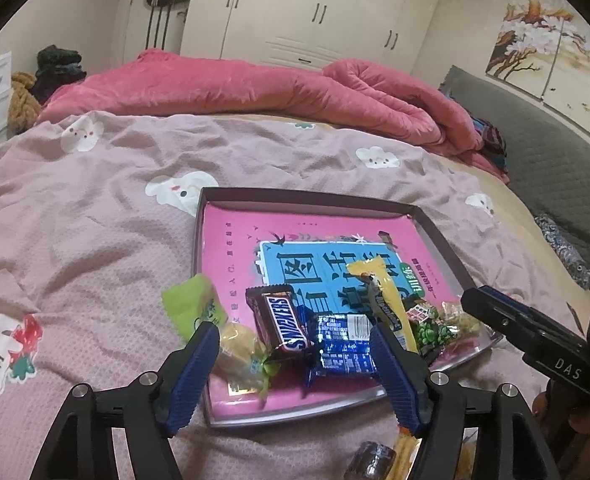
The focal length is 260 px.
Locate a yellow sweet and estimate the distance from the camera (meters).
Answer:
[241,348], 0.149 meters

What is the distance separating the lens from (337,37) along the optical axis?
1.96 metres

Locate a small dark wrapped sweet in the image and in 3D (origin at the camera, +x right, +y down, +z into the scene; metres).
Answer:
(370,465), at (0.050, 0.147, 0.117)

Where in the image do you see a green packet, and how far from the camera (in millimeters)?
[195, 308], 136 millimeters

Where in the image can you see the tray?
(201,239)

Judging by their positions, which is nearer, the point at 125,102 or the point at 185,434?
the point at 185,434

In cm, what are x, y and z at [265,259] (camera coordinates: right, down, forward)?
(-2.9, 1.9, 24.9)

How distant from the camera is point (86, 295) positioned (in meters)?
0.17

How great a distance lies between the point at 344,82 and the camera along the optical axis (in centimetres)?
84.1

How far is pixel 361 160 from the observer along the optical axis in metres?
0.47

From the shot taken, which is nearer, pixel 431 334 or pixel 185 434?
pixel 185 434

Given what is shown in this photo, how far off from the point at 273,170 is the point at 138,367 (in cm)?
30.5

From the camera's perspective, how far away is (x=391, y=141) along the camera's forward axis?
1.761ft

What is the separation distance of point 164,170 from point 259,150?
0.518 feet

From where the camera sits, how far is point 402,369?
0.256 ft

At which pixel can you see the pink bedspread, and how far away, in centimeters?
(92, 230), 20.1 centimeters

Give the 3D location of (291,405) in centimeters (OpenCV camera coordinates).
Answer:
(-0.2, 11.4, 15.3)

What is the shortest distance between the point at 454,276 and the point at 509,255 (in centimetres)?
25.3

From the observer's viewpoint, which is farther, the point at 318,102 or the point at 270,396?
the point at 318,102

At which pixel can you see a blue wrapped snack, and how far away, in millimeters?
(343,346), 174 millimeters

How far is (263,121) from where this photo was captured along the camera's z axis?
1.524 ft

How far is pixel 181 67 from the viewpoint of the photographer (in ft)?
1.99

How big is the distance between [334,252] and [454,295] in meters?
0.17
